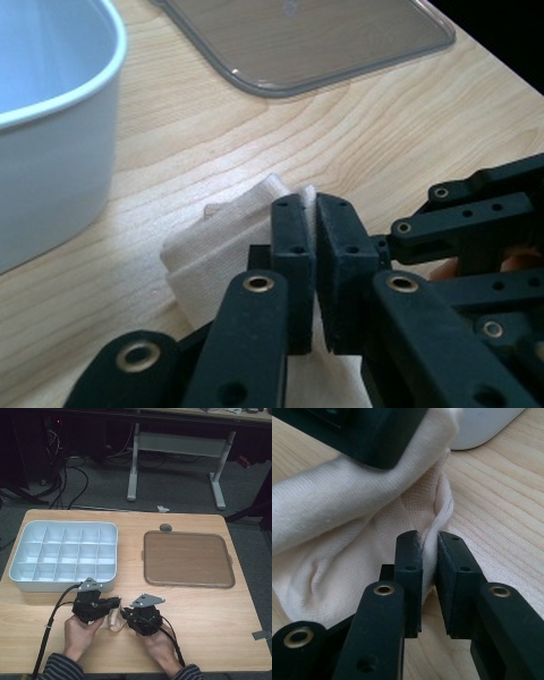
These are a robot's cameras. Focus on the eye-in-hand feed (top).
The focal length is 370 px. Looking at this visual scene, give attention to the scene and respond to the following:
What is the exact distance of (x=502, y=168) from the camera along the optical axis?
14.2cm

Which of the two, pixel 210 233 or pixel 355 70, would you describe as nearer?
pixel 210 233

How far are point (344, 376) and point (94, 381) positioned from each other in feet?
0.241

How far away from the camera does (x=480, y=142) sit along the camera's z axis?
0.988ft

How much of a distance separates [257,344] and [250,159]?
0.157 m

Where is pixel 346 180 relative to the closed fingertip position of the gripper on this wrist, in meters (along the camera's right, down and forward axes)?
(0.034, -0.021, 0.106)

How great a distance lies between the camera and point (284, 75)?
0.252m

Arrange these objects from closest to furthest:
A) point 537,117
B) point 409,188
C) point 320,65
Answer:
point 409,188 → point 320,65 → point 537,117

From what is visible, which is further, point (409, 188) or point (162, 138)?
point (409, 188)

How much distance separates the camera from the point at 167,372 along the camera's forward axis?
0.174 ft

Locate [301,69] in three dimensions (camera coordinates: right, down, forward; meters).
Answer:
(0.021, -0.097, 0.264)

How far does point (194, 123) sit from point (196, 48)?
0.068 m

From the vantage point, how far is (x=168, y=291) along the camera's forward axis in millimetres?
149

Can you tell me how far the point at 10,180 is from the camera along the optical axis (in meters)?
0.093

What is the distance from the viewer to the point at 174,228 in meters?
0.165

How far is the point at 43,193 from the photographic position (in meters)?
0.106

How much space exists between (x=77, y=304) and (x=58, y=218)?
0.034 meters

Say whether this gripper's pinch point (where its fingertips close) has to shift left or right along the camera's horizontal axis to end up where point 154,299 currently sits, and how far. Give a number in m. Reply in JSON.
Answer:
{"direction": "left", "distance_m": 0.056}

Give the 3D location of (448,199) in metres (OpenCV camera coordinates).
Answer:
(0.070, -0.002, 0.146)

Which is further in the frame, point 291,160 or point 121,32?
point 291,160

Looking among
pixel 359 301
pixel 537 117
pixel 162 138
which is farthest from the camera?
pixel 537 117

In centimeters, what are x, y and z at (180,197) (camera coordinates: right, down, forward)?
(-4.3, -0.3, 17.5)

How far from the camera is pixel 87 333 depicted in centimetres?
13.1

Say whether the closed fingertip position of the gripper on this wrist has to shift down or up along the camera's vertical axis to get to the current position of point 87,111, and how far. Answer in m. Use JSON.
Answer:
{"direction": "up", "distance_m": 0.031}

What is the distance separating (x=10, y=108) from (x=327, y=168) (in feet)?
0.526

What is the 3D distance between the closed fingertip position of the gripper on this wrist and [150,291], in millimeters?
72

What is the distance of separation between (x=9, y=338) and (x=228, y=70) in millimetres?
181
